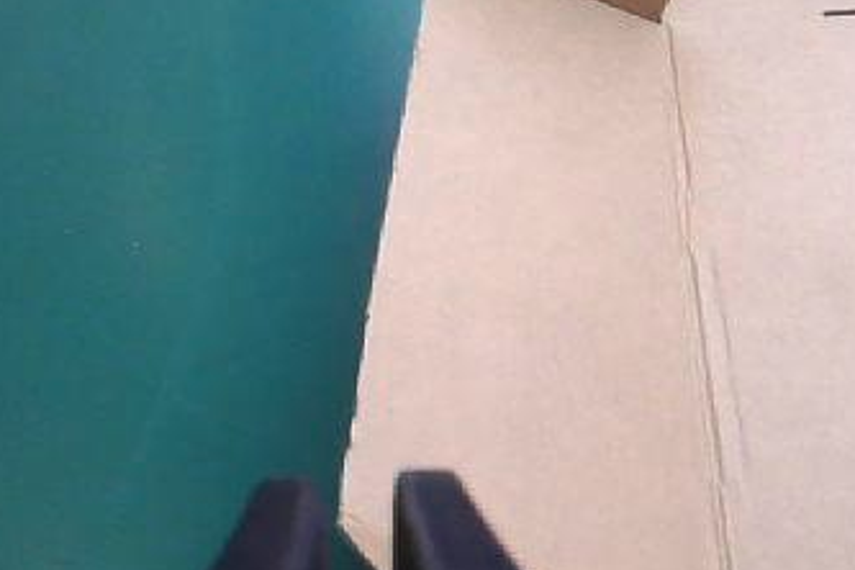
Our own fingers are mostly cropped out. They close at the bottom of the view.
Q: Fingertips to the box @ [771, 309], what's the distance?
A: That's about 28.0 cm.
